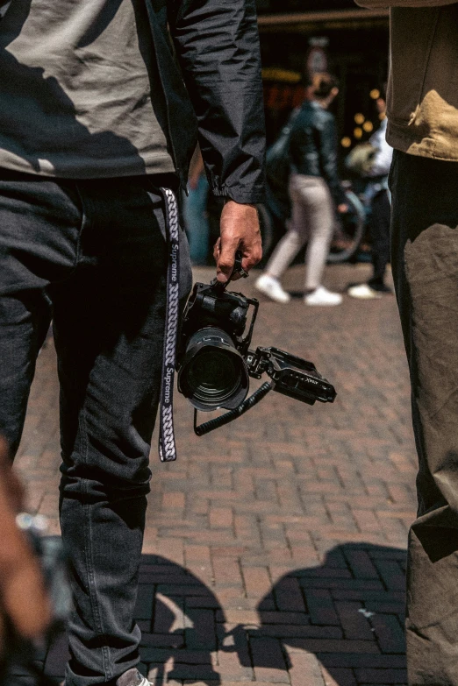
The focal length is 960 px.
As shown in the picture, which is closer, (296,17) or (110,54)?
(110,54)

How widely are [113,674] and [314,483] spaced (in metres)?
2.00

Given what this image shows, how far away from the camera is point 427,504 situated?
2068 millimetres

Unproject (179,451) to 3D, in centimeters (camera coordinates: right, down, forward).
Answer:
(-23, 50, 439)

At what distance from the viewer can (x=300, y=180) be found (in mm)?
7930

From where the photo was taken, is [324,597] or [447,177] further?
[324,597]

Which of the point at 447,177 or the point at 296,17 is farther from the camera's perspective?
the point at 296,17

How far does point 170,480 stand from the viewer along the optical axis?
3.99 metres

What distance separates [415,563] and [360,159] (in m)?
9.39

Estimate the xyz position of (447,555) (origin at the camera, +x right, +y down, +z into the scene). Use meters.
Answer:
(0.47, 0.45, 2.04)

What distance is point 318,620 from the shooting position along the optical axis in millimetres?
2809

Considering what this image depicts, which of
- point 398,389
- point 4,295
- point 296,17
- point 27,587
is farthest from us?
point 296,17

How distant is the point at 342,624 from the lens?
2.79 meters

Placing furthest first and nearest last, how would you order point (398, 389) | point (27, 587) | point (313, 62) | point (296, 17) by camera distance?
point (296, 17)
point (313, 62)
point (398, 389)
point (27, 587)

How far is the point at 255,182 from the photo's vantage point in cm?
199

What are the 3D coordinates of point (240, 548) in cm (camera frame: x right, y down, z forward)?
(4, 71, 331)

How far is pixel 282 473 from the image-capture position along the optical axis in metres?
4.12

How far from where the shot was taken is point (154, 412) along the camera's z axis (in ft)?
6.93

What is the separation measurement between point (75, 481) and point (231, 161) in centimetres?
76

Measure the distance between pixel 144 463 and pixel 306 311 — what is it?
5888 mm

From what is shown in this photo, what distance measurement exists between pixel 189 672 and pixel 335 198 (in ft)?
20.1

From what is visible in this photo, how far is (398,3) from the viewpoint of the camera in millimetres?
1854

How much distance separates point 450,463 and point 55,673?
1.17 metres
